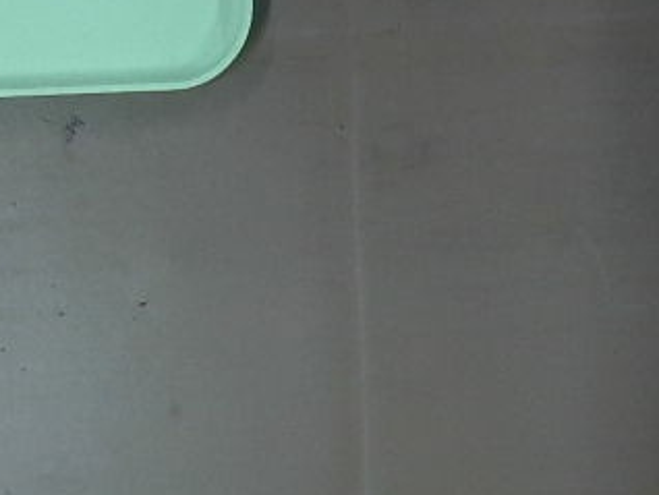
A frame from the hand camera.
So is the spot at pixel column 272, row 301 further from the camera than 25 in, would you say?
no
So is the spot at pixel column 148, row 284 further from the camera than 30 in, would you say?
no
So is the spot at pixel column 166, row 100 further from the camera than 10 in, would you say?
yes
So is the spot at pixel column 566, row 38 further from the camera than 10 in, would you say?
yes
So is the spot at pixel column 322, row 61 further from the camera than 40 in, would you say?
no
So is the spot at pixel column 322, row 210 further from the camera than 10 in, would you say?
yes
